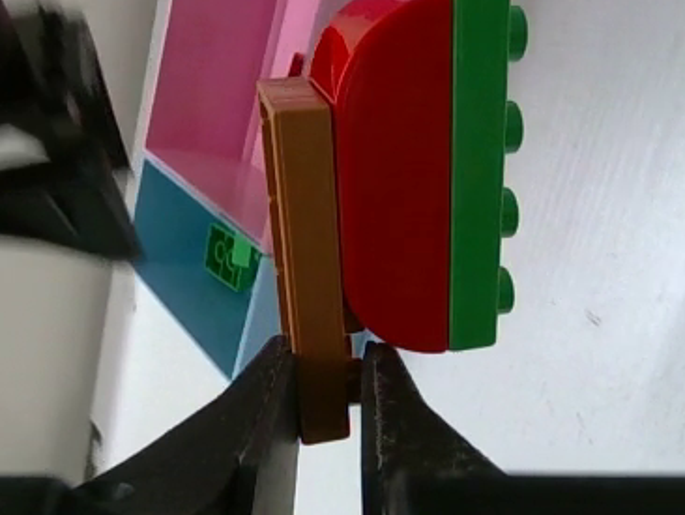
What's the range from the camera to the point at (x=262, y=236) in meters? Reply in plain English.
Answer: About 0.361 metres.
Is the point at (x=650, y=306) nearer to the point the photo was taken from than the point at (x=386, y=315)? Answer yes or no.
Answer: no
What's the z-distance of the point at (x=38, y=300) from the camera in meters? Reply in plain English.
Answer: Maybe 0.684 metres.
